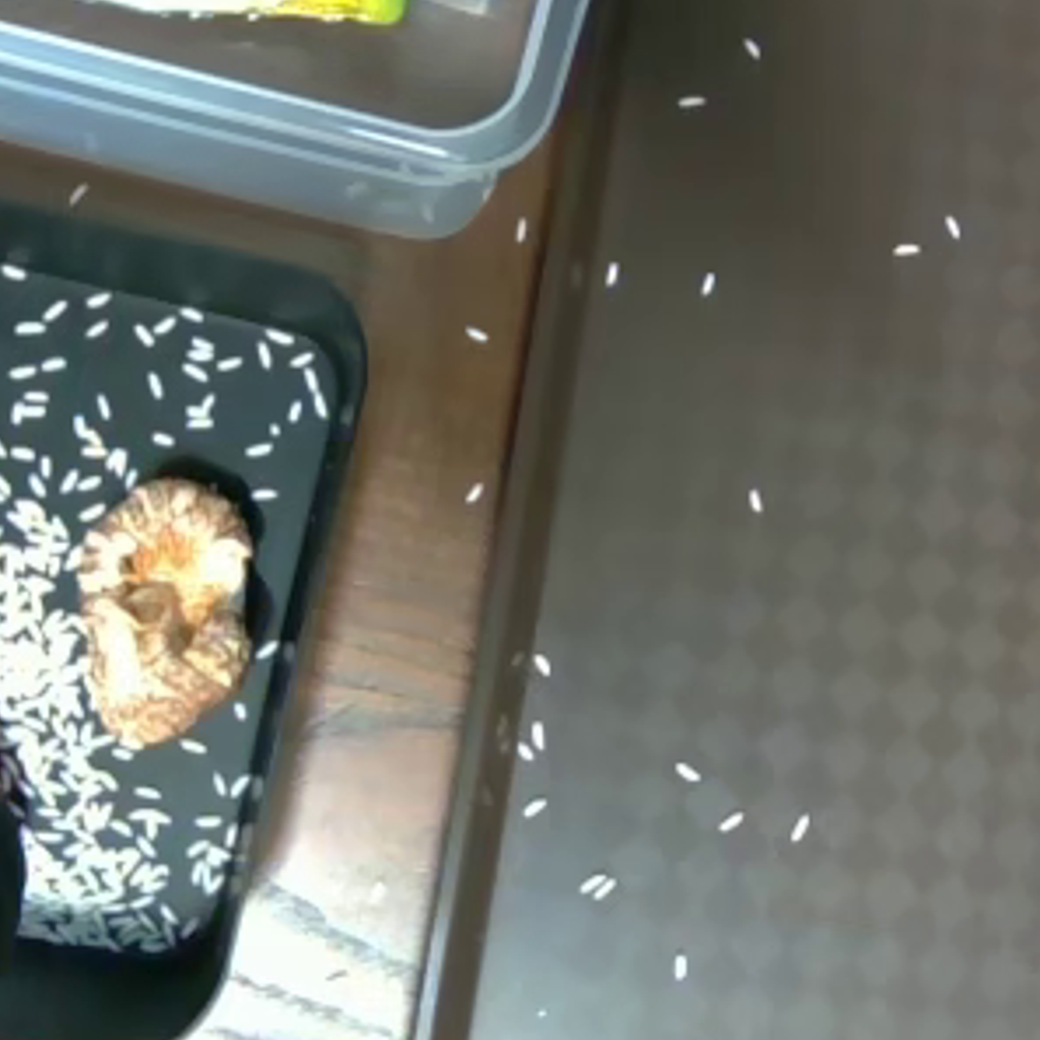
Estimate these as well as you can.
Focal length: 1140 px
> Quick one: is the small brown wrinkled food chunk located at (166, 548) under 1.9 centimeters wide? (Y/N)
N.
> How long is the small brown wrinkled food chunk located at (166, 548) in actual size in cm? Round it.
6
